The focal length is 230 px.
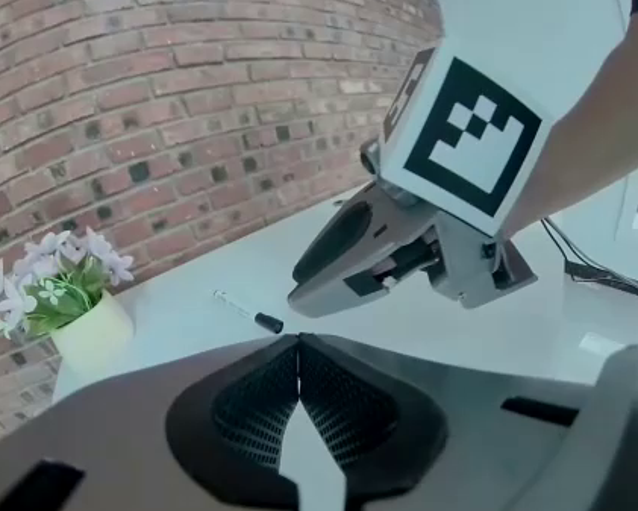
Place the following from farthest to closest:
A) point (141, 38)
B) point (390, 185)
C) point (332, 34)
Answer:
point (332, 34)
point (141, 38)
point (390, 185)

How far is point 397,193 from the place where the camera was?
0.388 ft

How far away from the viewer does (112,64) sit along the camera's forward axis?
0.890 feet

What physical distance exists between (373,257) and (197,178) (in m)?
0.515

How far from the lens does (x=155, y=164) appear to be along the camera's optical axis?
415 millimetres

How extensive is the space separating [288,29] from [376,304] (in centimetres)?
75.1

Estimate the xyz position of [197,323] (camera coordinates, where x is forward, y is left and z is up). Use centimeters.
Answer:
(33.1, 18.6, -11.2)

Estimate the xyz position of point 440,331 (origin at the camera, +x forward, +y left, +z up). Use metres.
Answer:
(0.268, -0.148, -0.096)

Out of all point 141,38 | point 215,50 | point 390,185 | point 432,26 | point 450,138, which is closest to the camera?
point 450,138

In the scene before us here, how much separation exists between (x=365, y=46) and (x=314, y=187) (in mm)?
603

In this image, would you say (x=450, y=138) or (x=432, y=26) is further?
(x=432, y=26)

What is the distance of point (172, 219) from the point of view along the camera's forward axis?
0.480 meters

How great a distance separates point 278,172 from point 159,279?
0.419 metres

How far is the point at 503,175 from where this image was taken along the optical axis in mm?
83

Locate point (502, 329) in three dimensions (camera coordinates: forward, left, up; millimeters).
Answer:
(244, -223, -97)

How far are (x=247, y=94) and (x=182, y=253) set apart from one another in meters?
0.447

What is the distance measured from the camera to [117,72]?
0.935 feet

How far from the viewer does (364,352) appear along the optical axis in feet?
0.309

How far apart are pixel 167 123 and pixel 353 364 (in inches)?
22.75

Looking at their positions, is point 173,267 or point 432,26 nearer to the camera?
point 173,267

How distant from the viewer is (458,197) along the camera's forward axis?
0.091 meters

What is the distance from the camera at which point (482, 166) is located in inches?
3.27

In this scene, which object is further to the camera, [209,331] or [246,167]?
[246,167]
